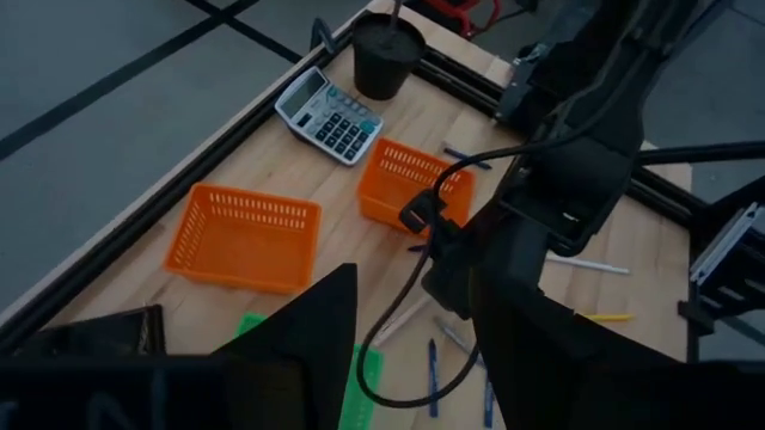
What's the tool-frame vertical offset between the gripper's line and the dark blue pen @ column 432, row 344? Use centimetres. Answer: Down: 26 centimeters
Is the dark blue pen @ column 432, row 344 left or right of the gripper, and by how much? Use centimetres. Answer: Right: 5 centimeters
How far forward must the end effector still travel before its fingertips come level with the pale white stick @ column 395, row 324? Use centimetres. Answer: Approximately 31 centimeters
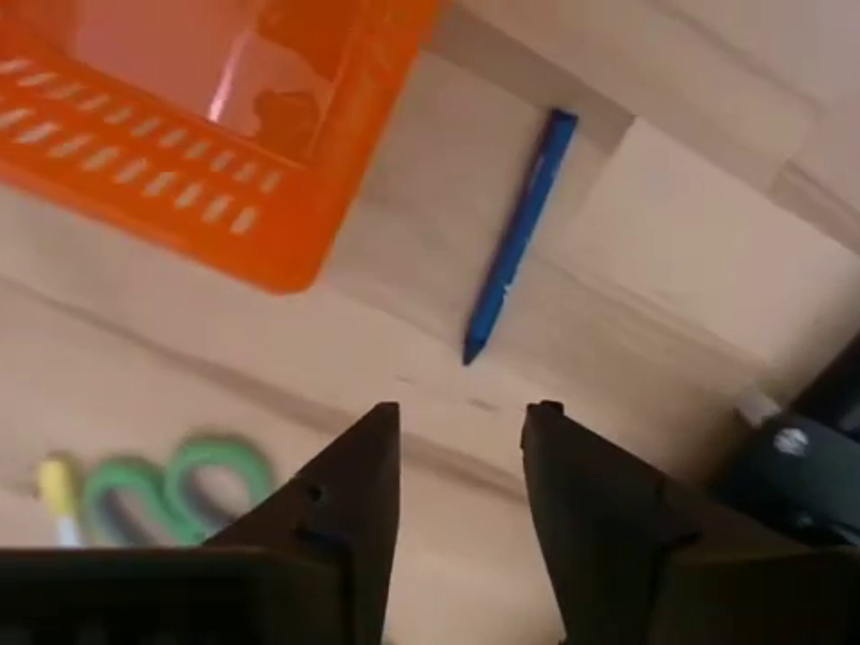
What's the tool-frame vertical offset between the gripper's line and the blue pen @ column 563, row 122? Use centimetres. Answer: Up: 5 centimeters
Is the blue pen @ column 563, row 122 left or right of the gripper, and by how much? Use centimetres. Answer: Right: 3 centimeters
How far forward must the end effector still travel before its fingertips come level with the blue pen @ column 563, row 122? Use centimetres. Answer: Approximately 8 centimeters
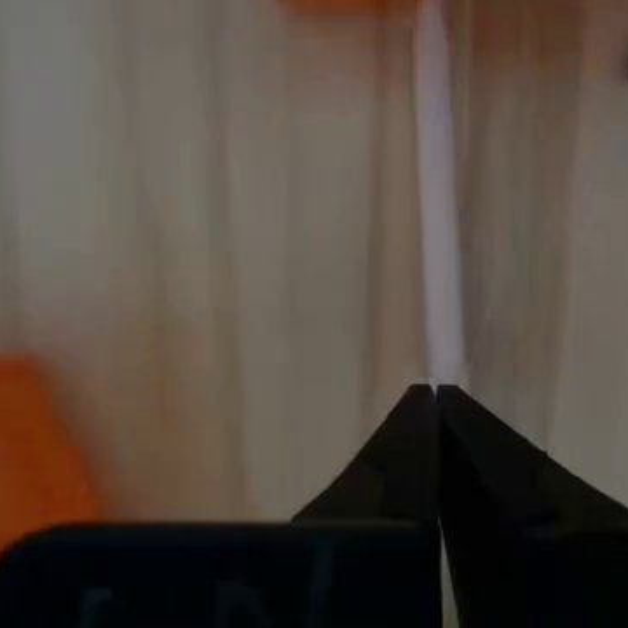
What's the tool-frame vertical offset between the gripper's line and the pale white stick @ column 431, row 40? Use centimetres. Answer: Up: 7 centimeters
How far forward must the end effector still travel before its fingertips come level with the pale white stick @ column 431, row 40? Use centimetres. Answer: Approximately 5 centimeters
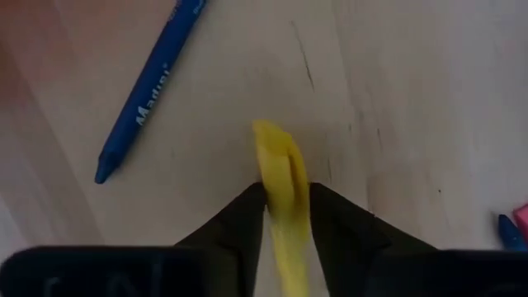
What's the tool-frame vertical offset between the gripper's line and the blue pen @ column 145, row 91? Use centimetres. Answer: Up: 4 centimeters
